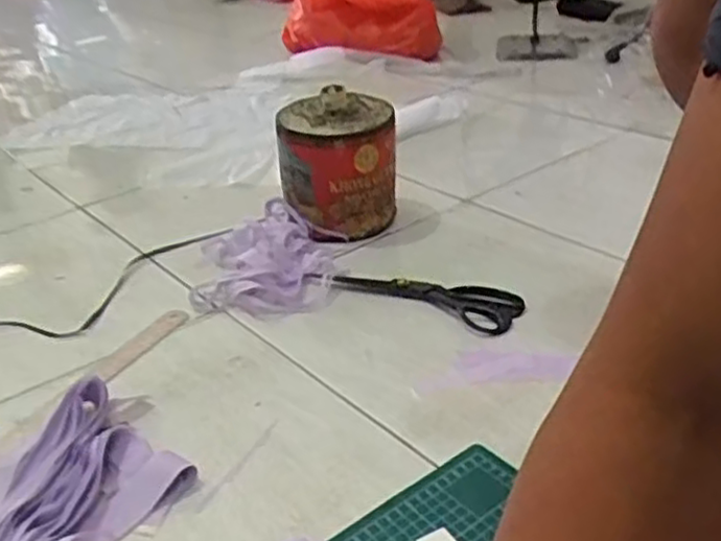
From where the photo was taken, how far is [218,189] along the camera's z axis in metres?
1.136

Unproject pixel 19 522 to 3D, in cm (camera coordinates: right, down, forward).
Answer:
(-24.8, 18.3, 54.9)

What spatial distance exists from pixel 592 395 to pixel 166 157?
109.6cm

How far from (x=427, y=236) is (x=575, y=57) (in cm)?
98.9

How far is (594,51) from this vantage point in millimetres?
1751

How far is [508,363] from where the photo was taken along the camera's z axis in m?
0.717

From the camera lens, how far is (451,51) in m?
1.939

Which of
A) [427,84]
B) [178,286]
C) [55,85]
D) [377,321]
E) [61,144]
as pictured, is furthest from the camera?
[55,85]

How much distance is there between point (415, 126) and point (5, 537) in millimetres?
974

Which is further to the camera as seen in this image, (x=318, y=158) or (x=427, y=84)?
(x=427, y=84)

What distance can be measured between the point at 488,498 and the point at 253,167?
2.591 ft

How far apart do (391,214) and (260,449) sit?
44.0cm

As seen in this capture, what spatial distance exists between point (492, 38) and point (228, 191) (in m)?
1.201

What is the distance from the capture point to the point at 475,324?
774 millimetres

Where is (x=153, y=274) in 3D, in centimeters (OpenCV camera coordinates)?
(-25.4, 0.4, 92.5)

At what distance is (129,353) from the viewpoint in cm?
76.4

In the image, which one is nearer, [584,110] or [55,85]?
[584,110]

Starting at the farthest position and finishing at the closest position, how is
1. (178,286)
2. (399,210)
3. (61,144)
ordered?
(61,144) → (399,210) → (178,286)

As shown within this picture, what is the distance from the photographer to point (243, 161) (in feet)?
4.036

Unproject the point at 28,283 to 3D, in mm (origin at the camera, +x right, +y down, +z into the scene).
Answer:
(-386, 15, 881)

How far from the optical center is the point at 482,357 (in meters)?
0.731

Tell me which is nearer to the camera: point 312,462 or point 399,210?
point 312,462

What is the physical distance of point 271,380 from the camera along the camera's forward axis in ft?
2.397
